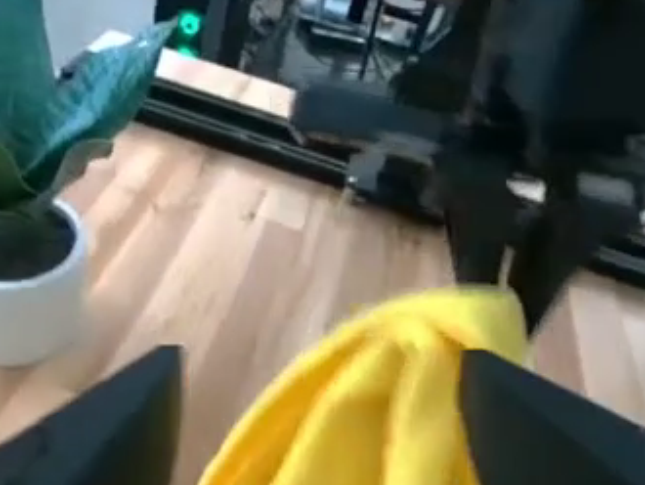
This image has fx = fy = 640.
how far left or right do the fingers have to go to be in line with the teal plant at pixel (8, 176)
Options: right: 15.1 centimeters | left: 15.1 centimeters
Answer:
left: 15.1 centimeters
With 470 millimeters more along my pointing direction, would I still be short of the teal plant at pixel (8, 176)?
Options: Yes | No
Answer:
No
